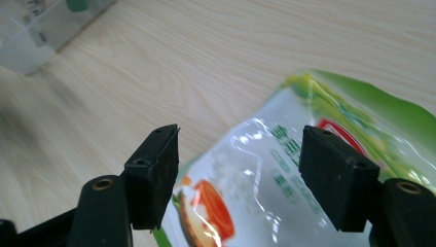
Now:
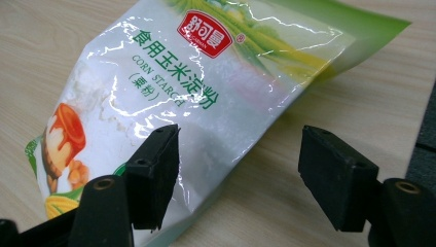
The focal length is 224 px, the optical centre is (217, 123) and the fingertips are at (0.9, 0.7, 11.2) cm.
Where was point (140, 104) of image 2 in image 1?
[283, 204]
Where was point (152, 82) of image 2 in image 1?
[292, 184]
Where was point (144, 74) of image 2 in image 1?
[283, 173]
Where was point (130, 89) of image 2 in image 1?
[272, 185]
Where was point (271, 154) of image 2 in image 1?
out of view
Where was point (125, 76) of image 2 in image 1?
[267, 171]
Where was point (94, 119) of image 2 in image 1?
[240, 209]
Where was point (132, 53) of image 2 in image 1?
[270, 146]
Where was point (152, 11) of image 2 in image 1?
[289, 109]
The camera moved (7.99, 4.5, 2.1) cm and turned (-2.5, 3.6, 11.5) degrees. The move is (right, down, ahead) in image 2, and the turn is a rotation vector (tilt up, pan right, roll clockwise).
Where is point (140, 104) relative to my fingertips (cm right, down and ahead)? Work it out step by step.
Same point in image 1: (283, 204)
Lens distortion: small
Corrected for the turn = (283, 204) rotated by (2.5, -3.6, -11.5) degrees = (281, 179)
Disparity in x = 281 - 140 = 141 px
Pixels from centre = 281 - 217 = 64 px
Depth = (focal length × move right - pixels from centre × move ahead) / disparity = (224 × 7.99 - 64 × 2.1) / 141 = (1789.76 - 134.4) / 141 = 1655.36 / 141 = 11.7 cm
Right of the camera = (x - centre x) × depth / focal length = (140 - 217) × 11.7 / 224 = -4.0 cm
Down from the camera = (y - centre y) × depth / focal length = (104 - 123) × 11.7 / 224 = -1.0 cm
From the fingertips = (right, down, depth) - fingertips = (-4.0, -1.0, 11.7) - (0.9, 0.7, 11.2) = (-4.9, -1.7, 0.5) cm
Would closing now pinch that exact spot? maybe
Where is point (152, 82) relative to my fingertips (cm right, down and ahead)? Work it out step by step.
Same point in image 1: (292, 184)
Lens distortion: small
Corrected for the turn = (292, 184) rotated by (2.5, -3.6, -11.5) degrees = (285, 158)
Disparity in x = 285 - 152 = 133 px
Pixels from centre = 285 - 217 = 68 px
Depth = (focal length × move right - pixels from centre × move ahead) / disparity = (224 × 7.99 - 68 × 2.1) / 133 = (1789.76 - 142.8) / 133 = 1646.96 / 133 = 12.4 cm
Right of the camera = (x - centre x) × depth / focal length = (152 - 217) × 12.4 / 224 = -3.6 cm
Down from the camera = (y - centre y) × depth / focal length = (82 - 123) × 12.4 / 224 = -2.3 cm
From the fingertips = (right, down, depth) - fingertips = (-3.6, -2.3, 12.4) - (0.9, 0.7, 11.2) = (-4.5, -3.0, 1.2) cm
Would closing now pinch that exact spot? no
